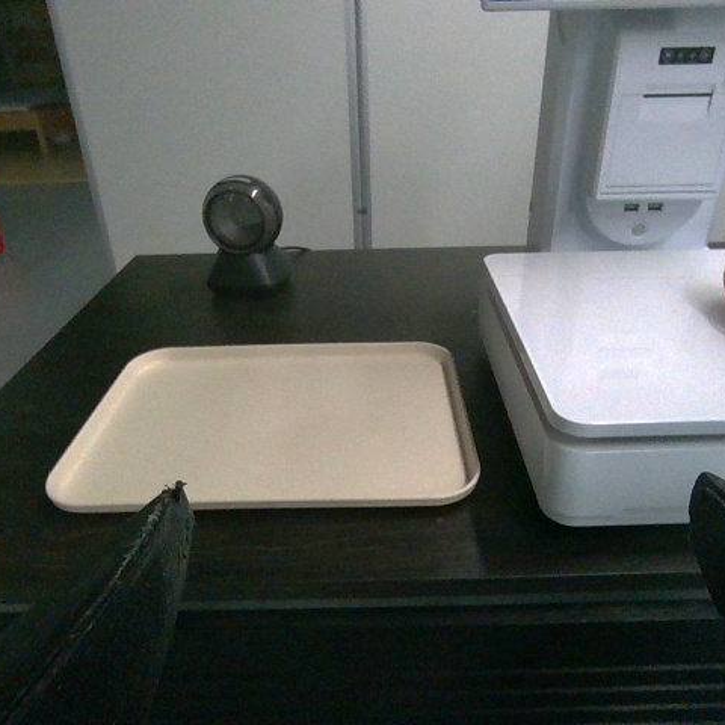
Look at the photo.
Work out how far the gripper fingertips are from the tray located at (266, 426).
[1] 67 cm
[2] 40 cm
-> 2
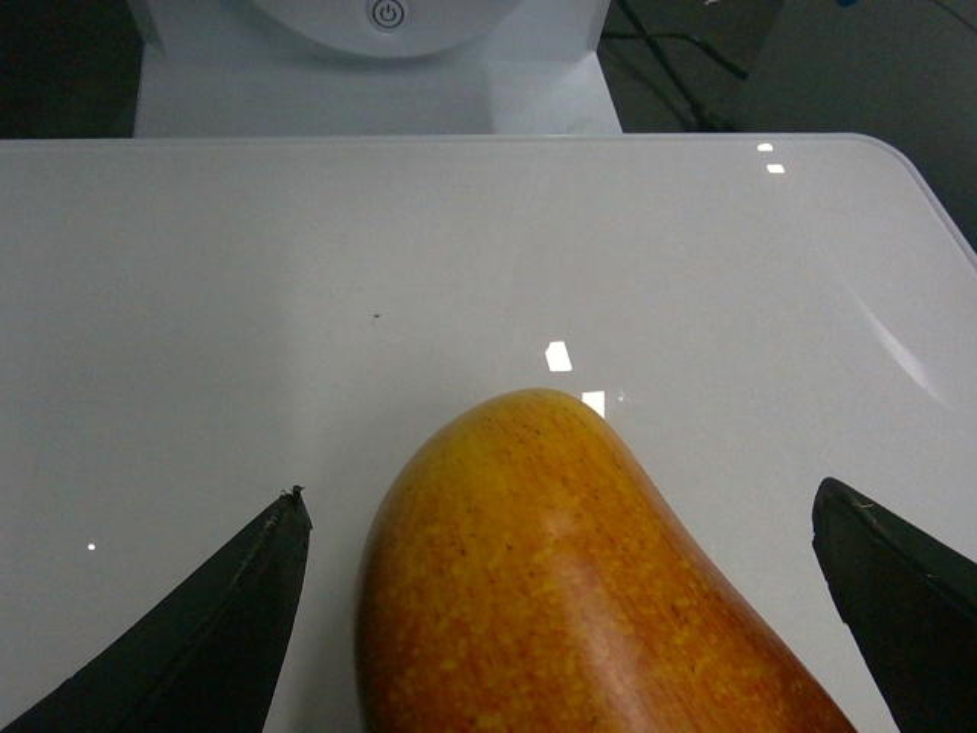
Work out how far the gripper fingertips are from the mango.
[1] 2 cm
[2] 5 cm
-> 1
